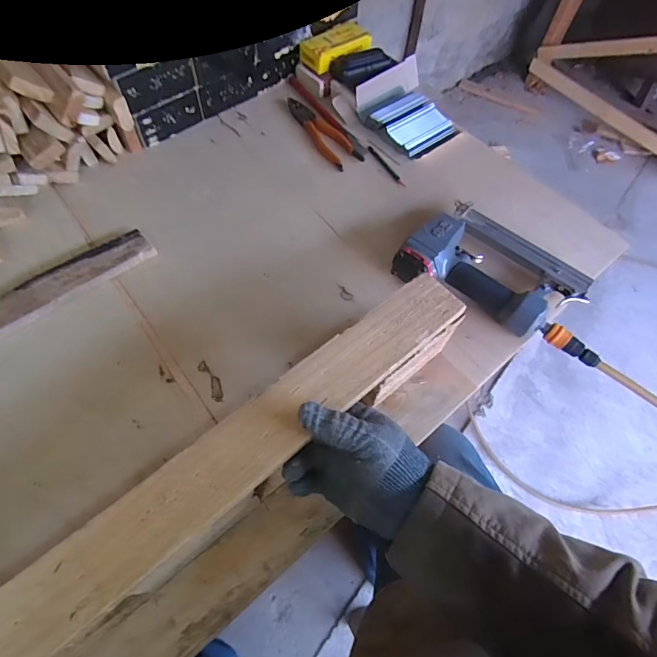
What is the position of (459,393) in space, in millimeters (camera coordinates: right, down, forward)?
(153, 76, 490)

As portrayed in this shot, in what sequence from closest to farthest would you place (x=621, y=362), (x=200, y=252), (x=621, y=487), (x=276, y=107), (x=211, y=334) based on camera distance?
(x=211, y=334) < (x=200, y=252) < (x=276, y=107) < (x=621, y=487) < (x=621, y=362)

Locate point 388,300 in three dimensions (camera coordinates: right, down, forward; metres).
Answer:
(0.061, -0.028, 0.427)

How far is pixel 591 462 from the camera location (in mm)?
1068

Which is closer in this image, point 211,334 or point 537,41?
point 211,334

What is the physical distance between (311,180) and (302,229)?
0.096m

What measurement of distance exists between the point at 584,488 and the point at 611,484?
7.5 centimetres

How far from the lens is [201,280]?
1.867 feet

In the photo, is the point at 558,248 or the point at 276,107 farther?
the point at 276,107

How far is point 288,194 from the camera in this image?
0.650 meters

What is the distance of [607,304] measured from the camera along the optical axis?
127.0 centimetres

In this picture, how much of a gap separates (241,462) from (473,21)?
1822mm

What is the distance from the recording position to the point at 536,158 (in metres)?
1.610

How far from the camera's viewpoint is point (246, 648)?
33.70 inches

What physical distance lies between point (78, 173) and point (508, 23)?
1.811m

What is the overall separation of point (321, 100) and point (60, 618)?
0.779 metres

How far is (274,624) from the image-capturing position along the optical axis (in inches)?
34.79

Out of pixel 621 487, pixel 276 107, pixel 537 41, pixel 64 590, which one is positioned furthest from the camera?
pixel 537 41

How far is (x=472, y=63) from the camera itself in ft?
5.621

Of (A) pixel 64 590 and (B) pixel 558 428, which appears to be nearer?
(A) pixel 64 590

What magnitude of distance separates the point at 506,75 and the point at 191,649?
210.5 centimetres

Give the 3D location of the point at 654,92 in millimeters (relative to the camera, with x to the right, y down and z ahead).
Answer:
(1246, -904, 1605)

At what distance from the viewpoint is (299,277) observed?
583mm
